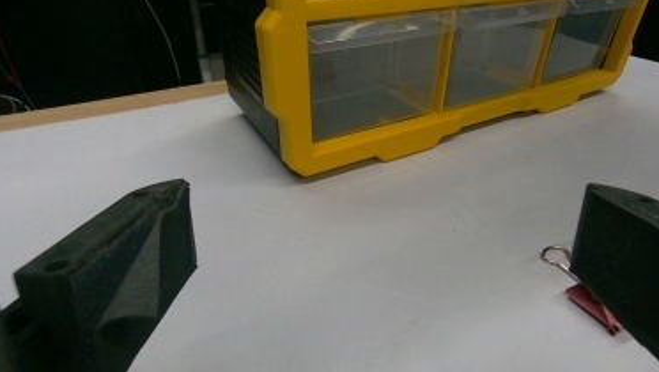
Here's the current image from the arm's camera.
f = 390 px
the spot at column 454, row 261 camera depth: 21.5 cm
the spot at column 190, row 62 distance from viewpoint: 161.2 cm
the spot at column 238, row 29 camera depth: 27.4 cm
nearest pick (the spot at column 293, row 20, the spot at column 142, row 64): the spot at column 293, row 20
the spot at column 117, row 36 observed depth: 147.9 cm
direct distance the spot at column 117, row 36–the spot at column 264, row 332: 164.5 cm
depth to the spot at column 264, row 332: 18.0 cm
true distance the spot at column 454, row 261 to the spot at column 238, row 29: 21.3 cm
